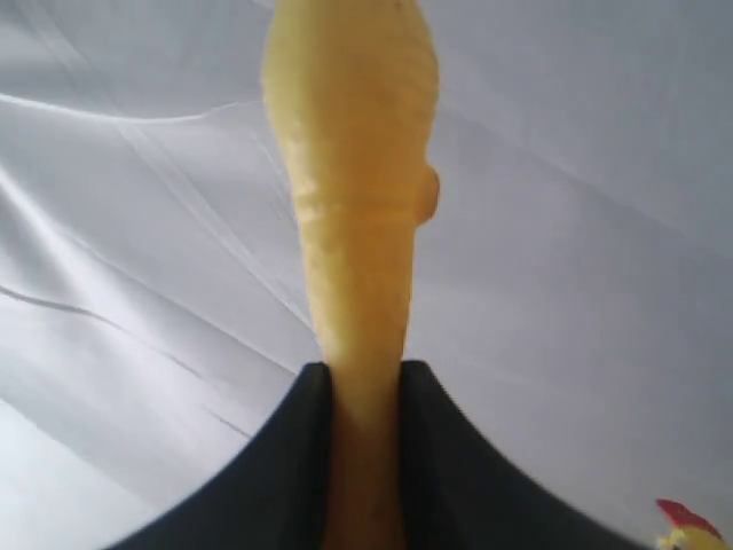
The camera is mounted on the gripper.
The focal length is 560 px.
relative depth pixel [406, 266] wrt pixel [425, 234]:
-36.2 centimeters
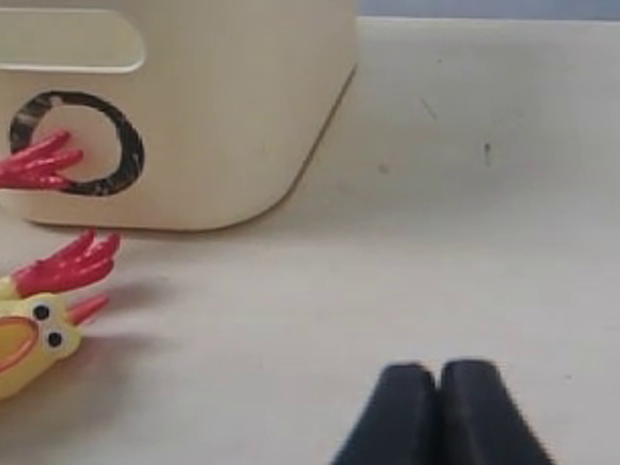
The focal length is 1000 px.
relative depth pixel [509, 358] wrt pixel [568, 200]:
-8.6 centimeters
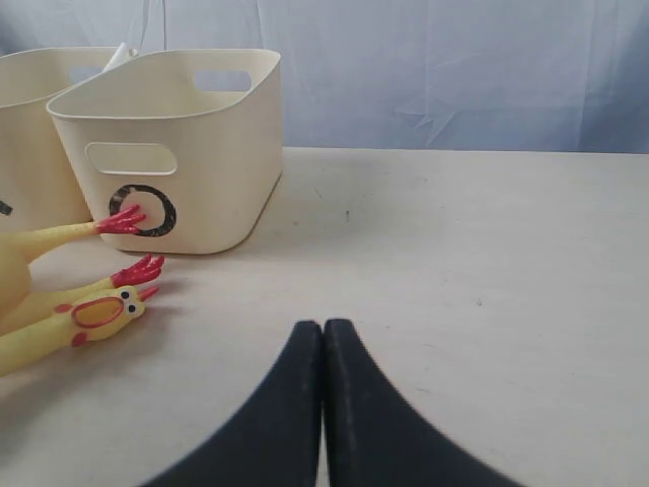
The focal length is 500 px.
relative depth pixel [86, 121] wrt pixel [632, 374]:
6.4 centimeters
